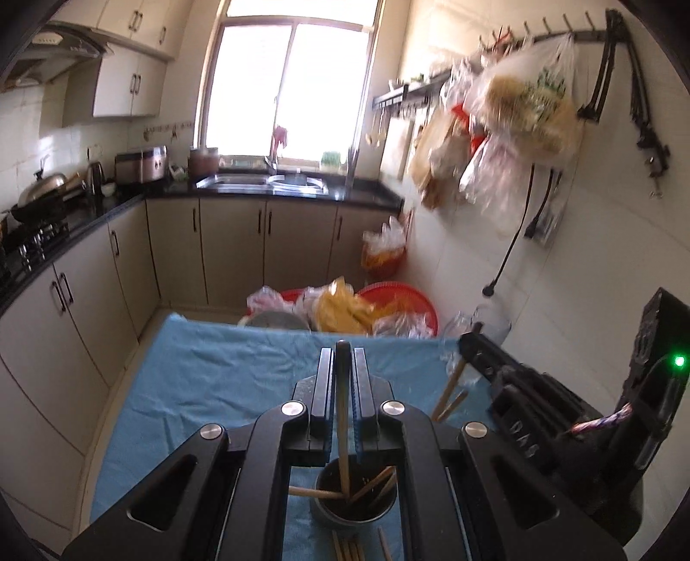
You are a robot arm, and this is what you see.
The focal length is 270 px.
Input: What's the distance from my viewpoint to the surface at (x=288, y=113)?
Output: around 1.55 m
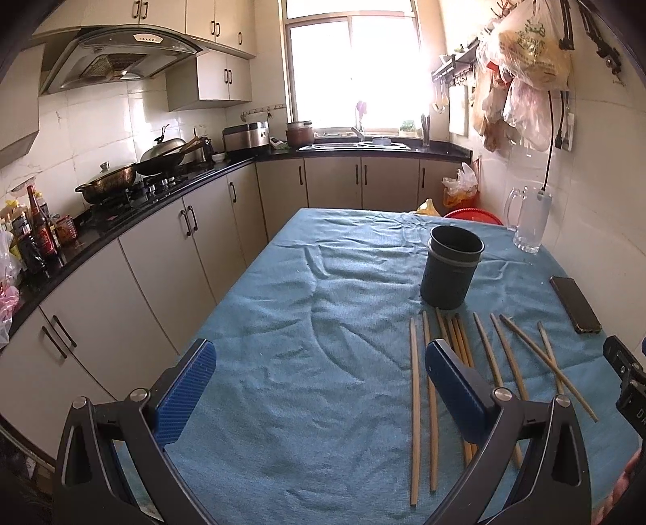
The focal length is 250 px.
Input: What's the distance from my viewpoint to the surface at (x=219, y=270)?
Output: around 1.32 m
